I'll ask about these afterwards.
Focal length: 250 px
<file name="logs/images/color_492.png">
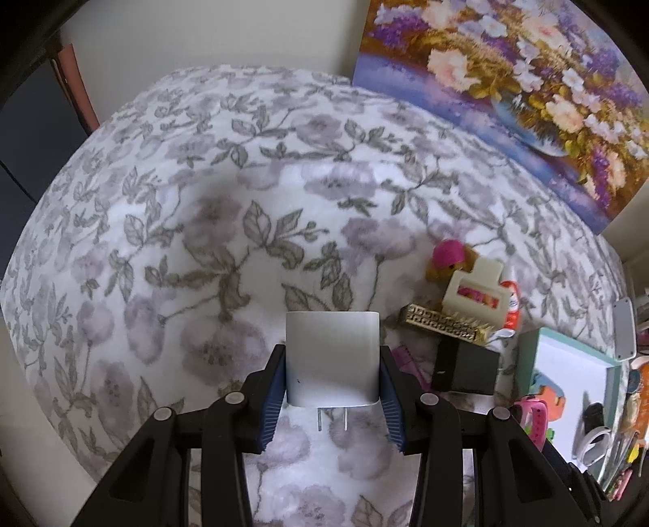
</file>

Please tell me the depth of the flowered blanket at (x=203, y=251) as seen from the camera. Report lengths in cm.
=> roughly 20.2 centimetres
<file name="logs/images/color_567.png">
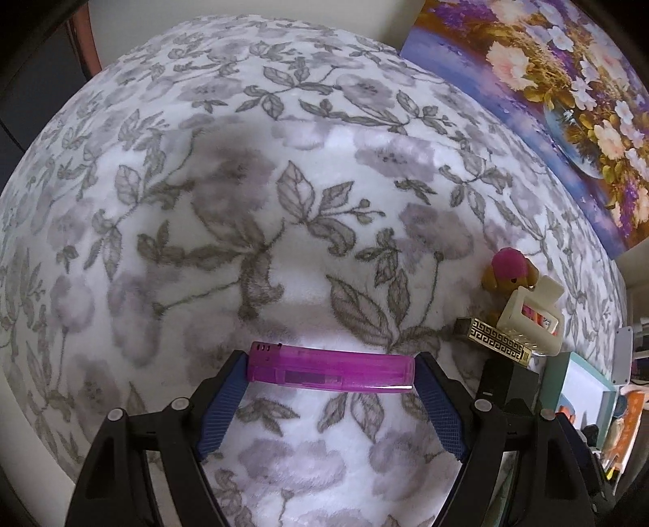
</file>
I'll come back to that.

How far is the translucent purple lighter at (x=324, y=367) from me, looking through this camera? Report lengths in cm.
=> roughly 10.6 centimetres
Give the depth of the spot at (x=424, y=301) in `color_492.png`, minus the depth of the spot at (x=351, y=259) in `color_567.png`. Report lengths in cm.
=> 4.4 centimetres
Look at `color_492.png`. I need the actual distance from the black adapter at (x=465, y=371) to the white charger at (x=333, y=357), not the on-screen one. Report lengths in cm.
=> roughly 12.0 centimetres
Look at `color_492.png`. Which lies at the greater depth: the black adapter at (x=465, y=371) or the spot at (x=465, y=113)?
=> the spot at (x=465, y=113)
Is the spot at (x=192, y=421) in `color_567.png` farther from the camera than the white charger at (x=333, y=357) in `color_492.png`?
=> no
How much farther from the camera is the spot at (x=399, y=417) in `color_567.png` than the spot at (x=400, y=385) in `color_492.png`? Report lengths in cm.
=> 5.9 centimetres
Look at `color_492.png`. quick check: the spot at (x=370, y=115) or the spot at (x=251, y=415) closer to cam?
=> the spot at (x=251, y=415)
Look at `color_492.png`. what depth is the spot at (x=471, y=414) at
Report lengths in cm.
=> roughly 6.8 centimetres
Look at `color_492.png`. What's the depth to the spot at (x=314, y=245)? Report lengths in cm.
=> roughly 21.3 centimetres
